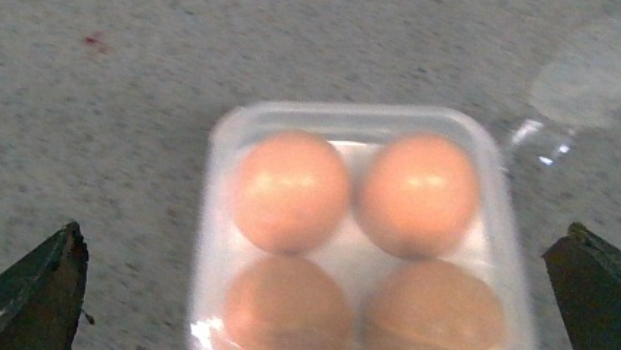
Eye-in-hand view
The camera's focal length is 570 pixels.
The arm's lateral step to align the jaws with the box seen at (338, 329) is 0.012 m right.
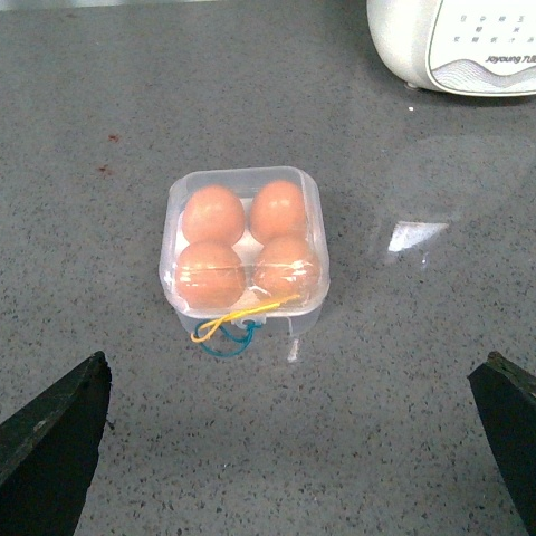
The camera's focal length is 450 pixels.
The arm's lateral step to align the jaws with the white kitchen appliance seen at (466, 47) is 0.179 m right.
